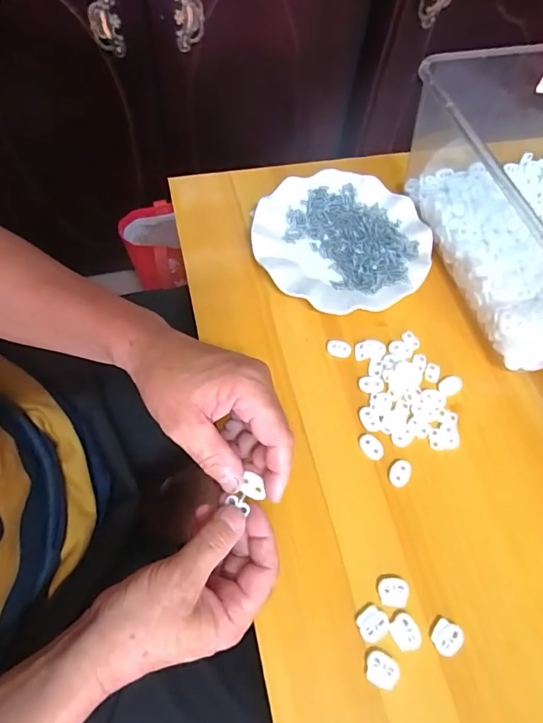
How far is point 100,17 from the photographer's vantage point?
618 mm

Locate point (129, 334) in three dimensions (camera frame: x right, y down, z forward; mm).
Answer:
(-98, -19, 316)

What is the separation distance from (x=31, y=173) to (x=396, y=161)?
574mm

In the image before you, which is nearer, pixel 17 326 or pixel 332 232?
pixel 17 326

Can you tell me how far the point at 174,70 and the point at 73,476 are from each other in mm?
667

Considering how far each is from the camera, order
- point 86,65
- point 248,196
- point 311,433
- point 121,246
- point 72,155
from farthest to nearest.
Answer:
point 121,246, point 72,155, point 86,65, point 248,196, point 311,433

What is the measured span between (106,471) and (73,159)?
56.6 cm

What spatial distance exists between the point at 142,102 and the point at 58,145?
0.558 ft

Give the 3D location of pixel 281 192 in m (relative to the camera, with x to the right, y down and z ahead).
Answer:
(0.010, -0.185, 0.511)

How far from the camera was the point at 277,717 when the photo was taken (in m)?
0.312

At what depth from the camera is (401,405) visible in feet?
1.382

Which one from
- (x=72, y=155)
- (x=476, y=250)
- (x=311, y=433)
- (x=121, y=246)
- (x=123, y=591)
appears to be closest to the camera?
(x=123, y=591)

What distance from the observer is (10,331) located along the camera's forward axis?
36.5cm

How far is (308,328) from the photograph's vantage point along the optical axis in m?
0.462

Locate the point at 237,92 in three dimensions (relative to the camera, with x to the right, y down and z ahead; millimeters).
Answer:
(-60, -466, 806)

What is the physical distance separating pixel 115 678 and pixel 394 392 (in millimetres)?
300

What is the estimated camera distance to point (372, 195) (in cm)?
52.8

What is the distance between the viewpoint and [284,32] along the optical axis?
0.712m

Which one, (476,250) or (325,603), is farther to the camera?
(476,250)

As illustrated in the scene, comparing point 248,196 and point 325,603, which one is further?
point 248,196

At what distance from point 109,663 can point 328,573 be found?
16.3 cm

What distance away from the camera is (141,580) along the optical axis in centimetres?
27.6

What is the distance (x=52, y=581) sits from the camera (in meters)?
0.385
